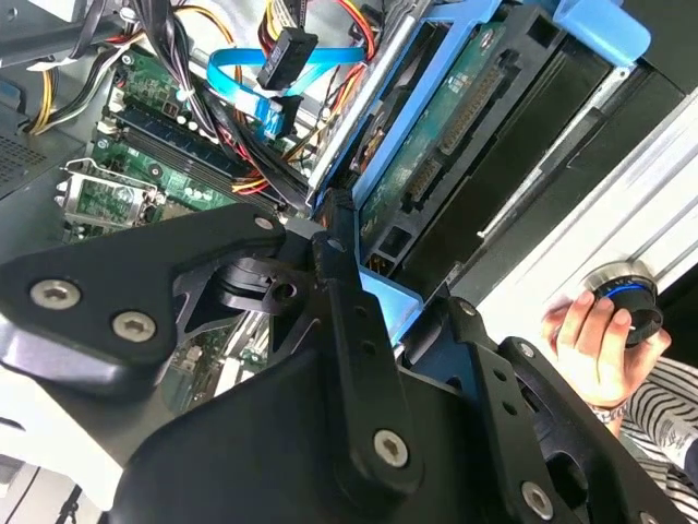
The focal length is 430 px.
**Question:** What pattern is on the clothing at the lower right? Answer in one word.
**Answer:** Stripes

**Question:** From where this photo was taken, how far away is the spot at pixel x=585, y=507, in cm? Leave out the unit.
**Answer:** 8.5

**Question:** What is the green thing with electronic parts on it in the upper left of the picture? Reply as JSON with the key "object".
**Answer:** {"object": "circuit board"}

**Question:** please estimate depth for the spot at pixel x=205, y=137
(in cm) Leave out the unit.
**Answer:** 32.8

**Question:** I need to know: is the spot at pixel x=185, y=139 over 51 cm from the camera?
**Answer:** no

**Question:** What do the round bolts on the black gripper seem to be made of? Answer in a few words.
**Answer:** Silvery metal

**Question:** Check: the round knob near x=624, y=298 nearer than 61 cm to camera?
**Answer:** yes

